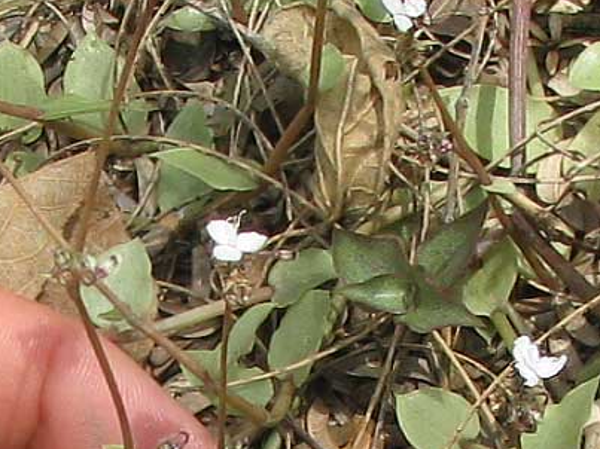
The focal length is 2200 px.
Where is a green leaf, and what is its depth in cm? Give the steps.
Location: (496, 122)
Opposite edges: (441, 92), (550, 147)
Size in pixels = sqrt((550 - 441)^2 + (147 - 92)^2) = 122 px
Actual size ≈ 1.7 cm
Depth = focal length * actual size / size in pixels = 2200 * 1.7 / 122 = 30.7 cm
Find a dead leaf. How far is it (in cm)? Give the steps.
Location: (346, 103)
Opposite edges: (310, 6), (369, 207)
Size in pixels = sqrt((369 - 310)^2 + (207 - 6)^2) = 209 px
Actual size ≈ 3.0 cm
Depth = focal length * actual size / size in pixels = 2200 * 3.0 / 209 = 31.6 cm
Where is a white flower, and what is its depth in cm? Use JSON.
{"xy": [233, 240], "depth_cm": 26.0}
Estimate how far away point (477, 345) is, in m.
0.311
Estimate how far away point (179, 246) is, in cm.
32.6
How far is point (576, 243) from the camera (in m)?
0.310
